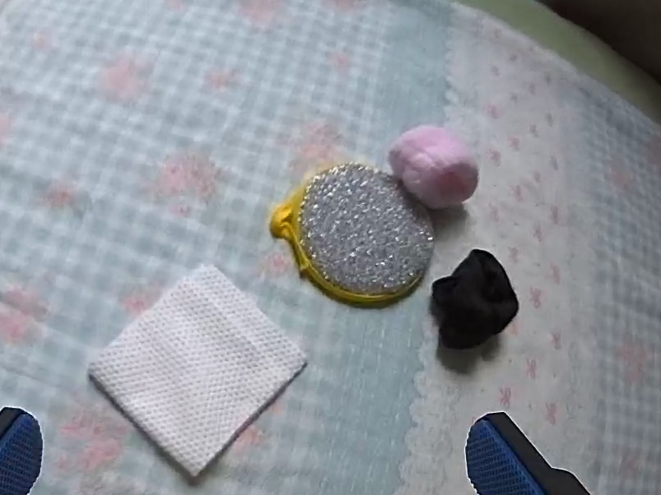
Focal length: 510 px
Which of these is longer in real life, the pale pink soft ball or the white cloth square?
the white cloth square

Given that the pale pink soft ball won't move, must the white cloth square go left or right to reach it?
right

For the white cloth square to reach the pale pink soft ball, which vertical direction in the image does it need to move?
up

